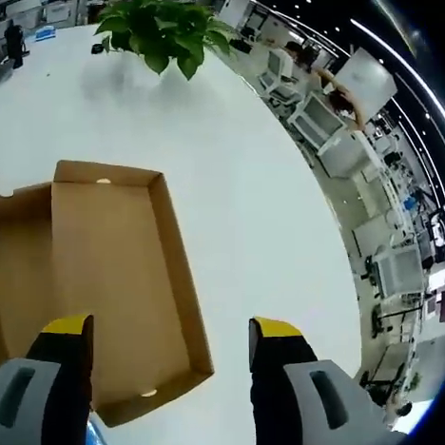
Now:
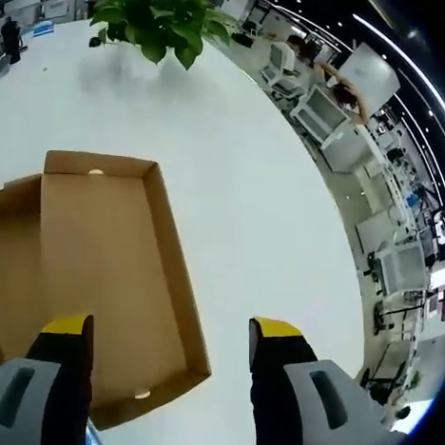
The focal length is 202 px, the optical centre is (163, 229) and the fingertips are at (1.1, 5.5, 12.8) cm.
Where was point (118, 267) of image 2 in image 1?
[125, 272]
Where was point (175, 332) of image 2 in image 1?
[179, 333]
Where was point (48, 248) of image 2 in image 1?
[58, 254]
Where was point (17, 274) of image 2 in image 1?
[24, 278]
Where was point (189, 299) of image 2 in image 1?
[193, 301]
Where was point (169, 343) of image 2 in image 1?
[173, 344]
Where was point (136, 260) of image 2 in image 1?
[142, 264]
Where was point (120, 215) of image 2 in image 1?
[127, 222]
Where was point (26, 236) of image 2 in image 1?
[32, 241]
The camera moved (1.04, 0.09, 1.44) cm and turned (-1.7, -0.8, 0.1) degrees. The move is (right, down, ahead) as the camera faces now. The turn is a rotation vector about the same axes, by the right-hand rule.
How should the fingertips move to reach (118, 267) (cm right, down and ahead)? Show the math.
Match in image 1: (125, 272)
Lens distortion: too large to triangulate
Depth ≈ 23.1 cm
Right of the camera ≈ -5.3 cm
Down from the camera ≈ 4.5 cm
From the fingertips = (right, down, depth) − fingertips = (-5.3, 4.5, 23.1) − (1.1, 5.5, 12.8) = (-6.4, -1.0, 10.3) cm
If I closed now, would that point be between the fingertips? no
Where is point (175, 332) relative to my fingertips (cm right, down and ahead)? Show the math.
Match in image 1: (179, 333)
Lens distortion: too large to triangulate
Depth ≈ 23.6 cm
Right of the camera ≈ 1.5 cm
Down from the camera ≈ 13.2 cm
From the fingertips = (right, down, depth) − fingertips = (1.5, 13.2, 23.6) − (1.1, 5.5, 12.8) = (0.4, 7.7, 10.8) cm
If I closed now, would that point be between the fingertips? no
